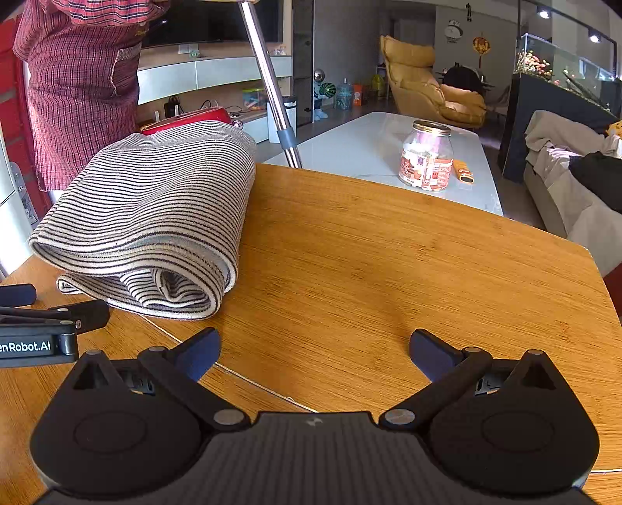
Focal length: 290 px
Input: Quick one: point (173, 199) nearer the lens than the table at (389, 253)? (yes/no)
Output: yes
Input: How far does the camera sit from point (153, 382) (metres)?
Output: 0.067 metres
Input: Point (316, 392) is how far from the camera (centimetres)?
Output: 13.5 centimetres
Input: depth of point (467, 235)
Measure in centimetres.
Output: 24.7 centimetres
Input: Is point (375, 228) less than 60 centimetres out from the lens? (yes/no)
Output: yes
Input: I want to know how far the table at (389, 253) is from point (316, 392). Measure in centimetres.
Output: 13.0 centimetres
